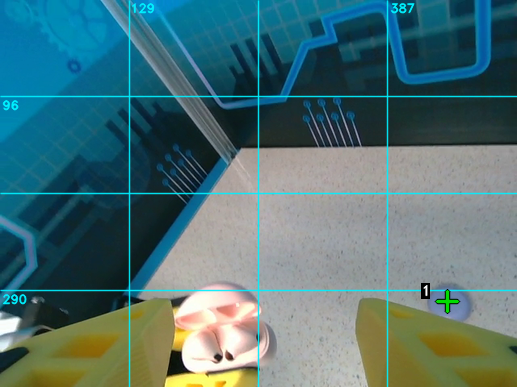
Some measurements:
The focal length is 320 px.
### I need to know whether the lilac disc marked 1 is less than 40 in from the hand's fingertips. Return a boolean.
True

